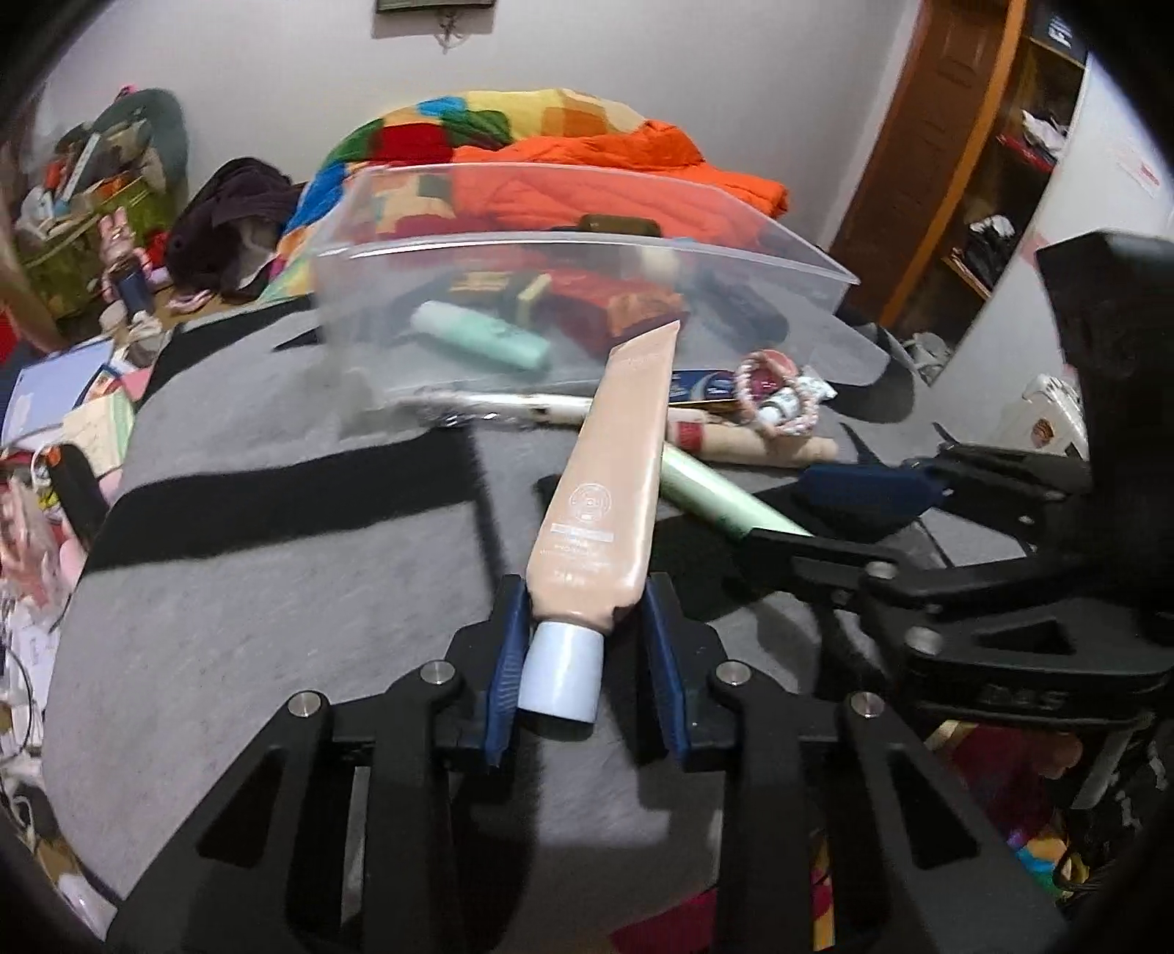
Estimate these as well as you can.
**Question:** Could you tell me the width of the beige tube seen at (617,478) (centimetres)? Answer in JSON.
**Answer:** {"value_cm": 3.1}

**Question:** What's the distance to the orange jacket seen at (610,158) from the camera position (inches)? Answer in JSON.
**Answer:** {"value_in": 21.5}

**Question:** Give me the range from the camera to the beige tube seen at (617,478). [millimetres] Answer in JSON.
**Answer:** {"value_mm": 137}

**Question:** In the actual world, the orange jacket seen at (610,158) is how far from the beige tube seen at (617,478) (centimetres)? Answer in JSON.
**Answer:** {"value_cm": 61.8}

